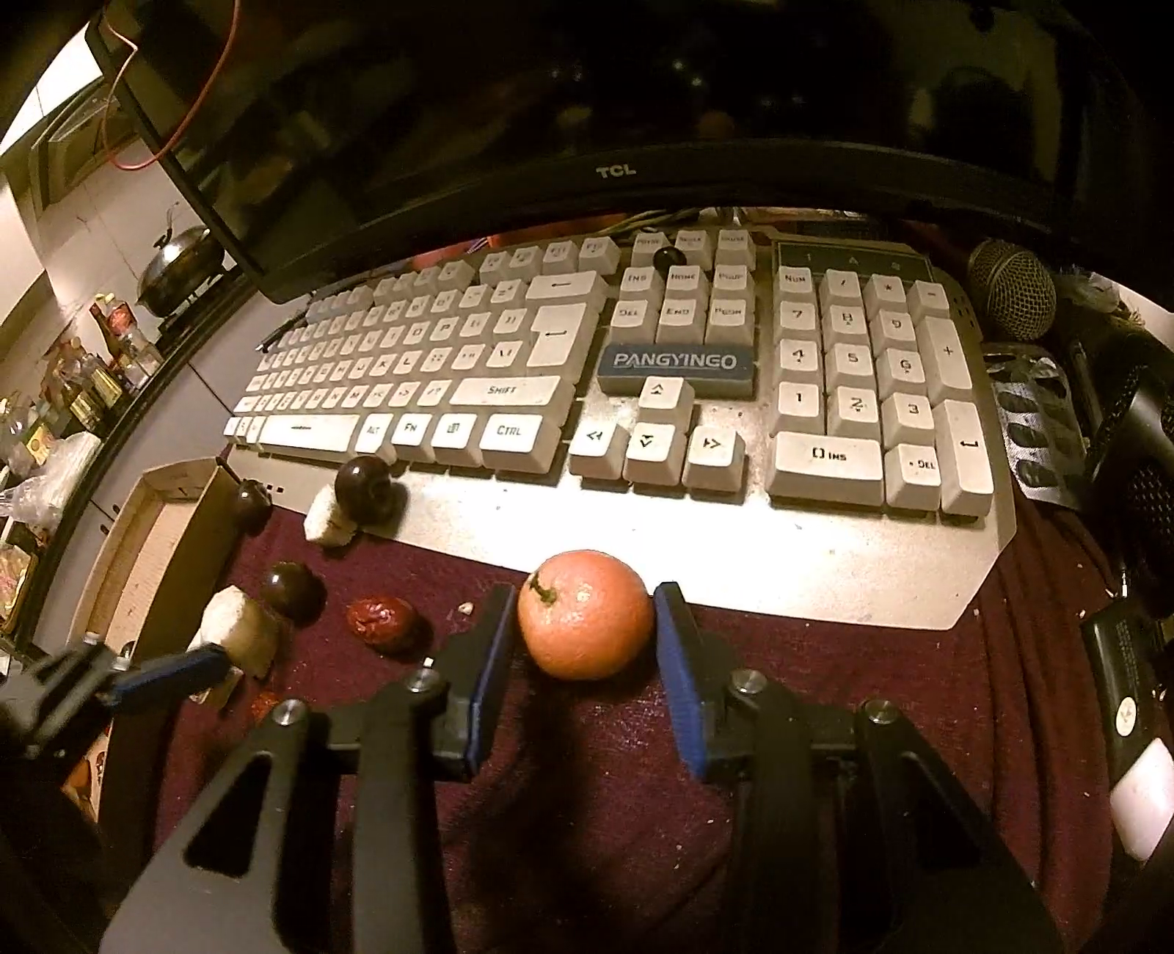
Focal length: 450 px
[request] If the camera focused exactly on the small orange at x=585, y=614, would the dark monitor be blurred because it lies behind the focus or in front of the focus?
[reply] behind the focus
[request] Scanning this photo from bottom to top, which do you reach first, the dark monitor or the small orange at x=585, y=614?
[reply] the small orange
